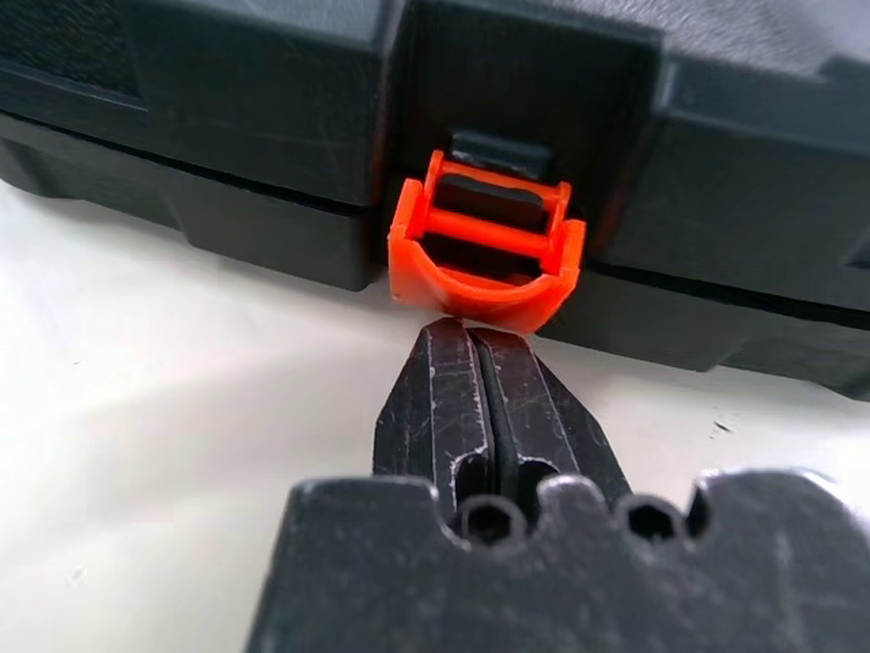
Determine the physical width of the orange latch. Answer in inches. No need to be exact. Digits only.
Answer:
1
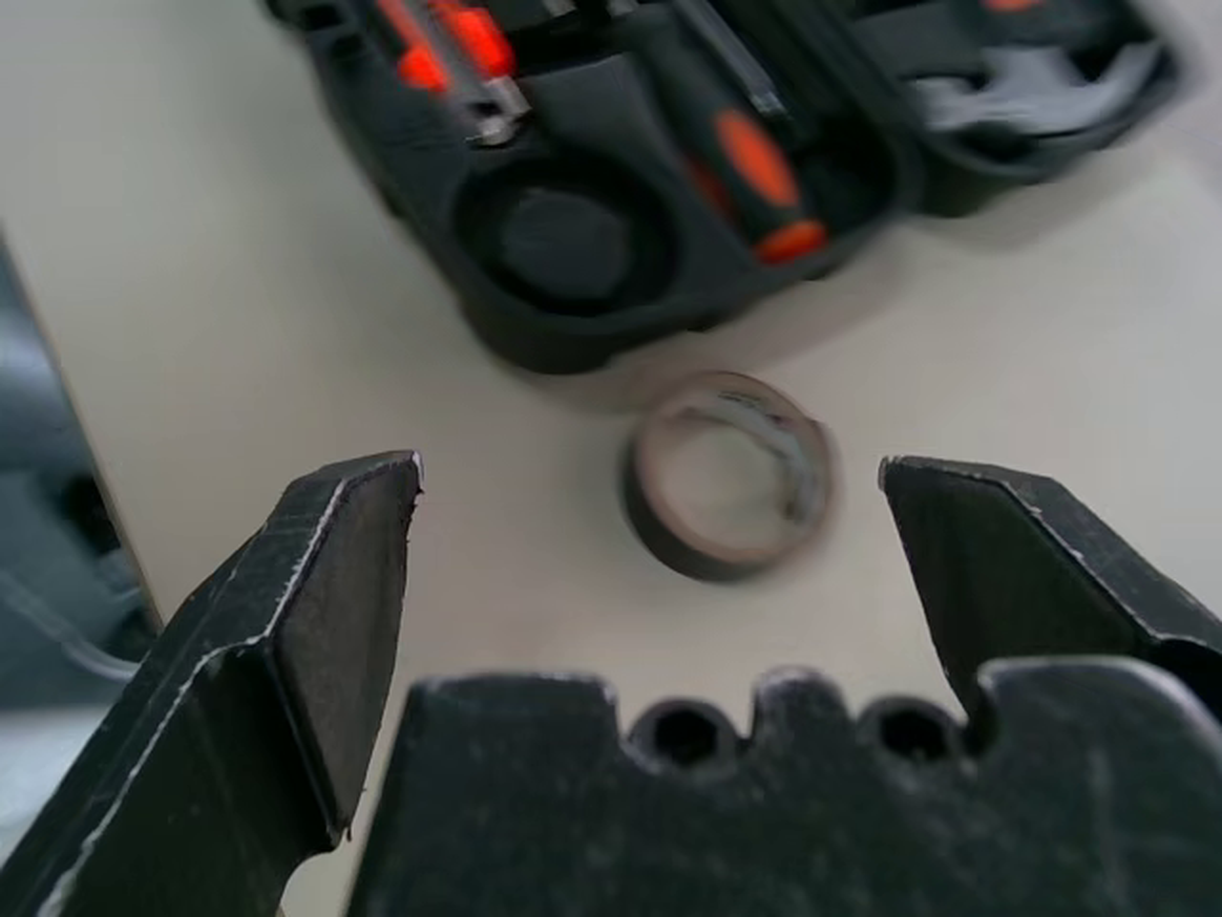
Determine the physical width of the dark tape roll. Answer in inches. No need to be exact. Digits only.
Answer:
2
